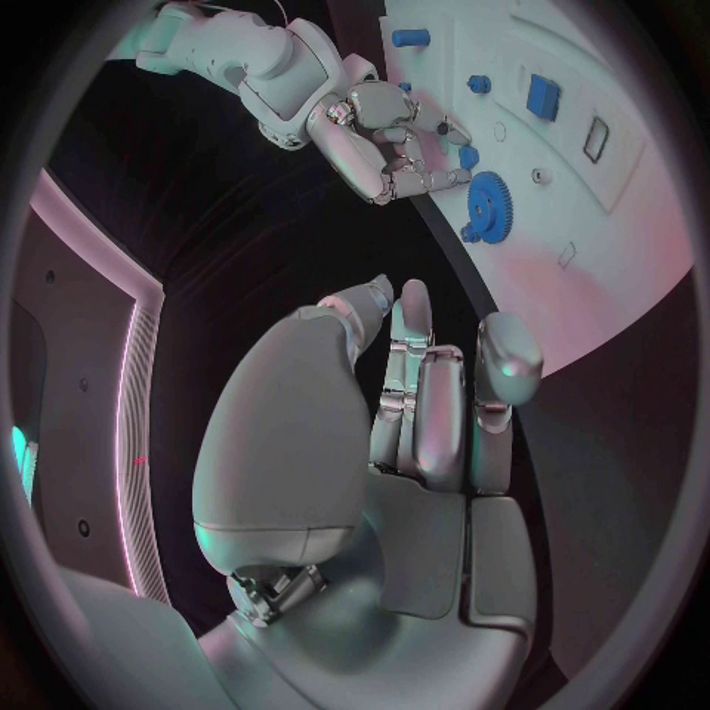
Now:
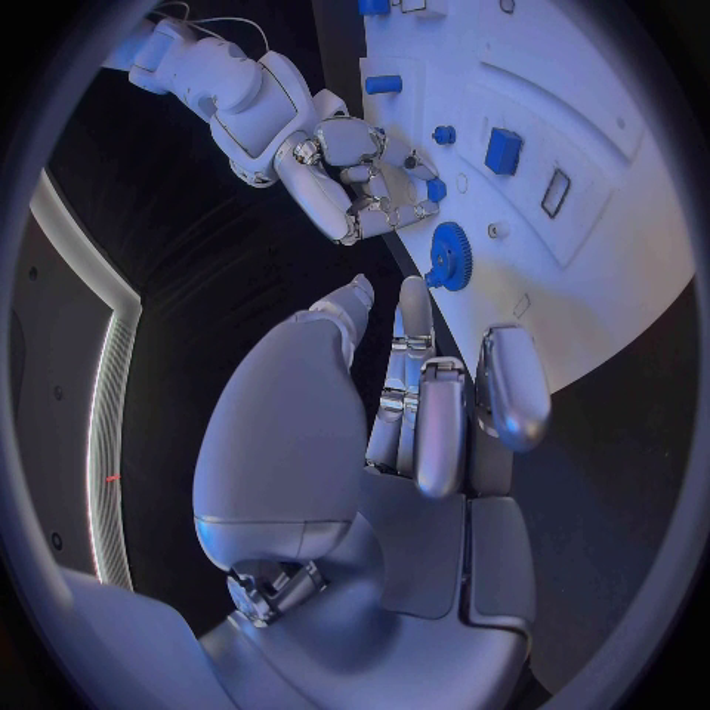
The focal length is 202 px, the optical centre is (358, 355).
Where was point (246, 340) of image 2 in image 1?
[273, 313]
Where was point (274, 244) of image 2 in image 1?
[297, 217]
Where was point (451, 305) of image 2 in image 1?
[489, 259]
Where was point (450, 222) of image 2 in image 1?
[488, 172]
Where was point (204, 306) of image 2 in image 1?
[229, 284]
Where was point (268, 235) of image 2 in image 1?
[290, 209]
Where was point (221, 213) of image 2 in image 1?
[240, 192]
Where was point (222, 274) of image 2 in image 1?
[246, 251]
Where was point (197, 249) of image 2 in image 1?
[219, 230]
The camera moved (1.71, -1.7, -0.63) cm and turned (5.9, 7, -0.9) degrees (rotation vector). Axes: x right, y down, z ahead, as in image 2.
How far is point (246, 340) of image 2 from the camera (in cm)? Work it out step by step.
Same point in image 1: (273, 313)
Lens distortion: too large to triangulate
Depth by eye ≈ 72.1 cm
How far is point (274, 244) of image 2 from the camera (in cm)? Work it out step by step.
Same point in image 1: (297, 217)
Lens distortion: too large to triangulate
Depth by eye ≈ 89.0 cm
